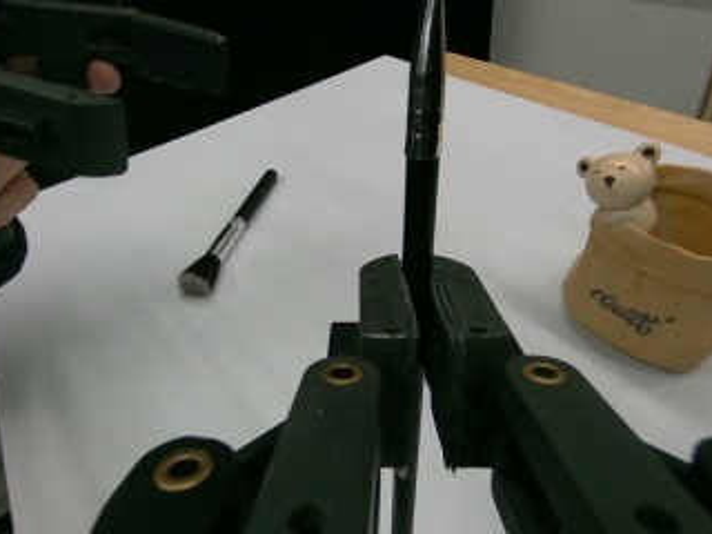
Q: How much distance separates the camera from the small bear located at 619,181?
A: roughly 201 millimeters
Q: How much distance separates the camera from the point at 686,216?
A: roughly 243 millimeters
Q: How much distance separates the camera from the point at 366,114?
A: roughly 508 millimeters
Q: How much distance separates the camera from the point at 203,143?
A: roughly 507 millimeters
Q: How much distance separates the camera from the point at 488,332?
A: roughly 78 millimeters
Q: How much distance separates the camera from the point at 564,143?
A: roughly 411 millimeters
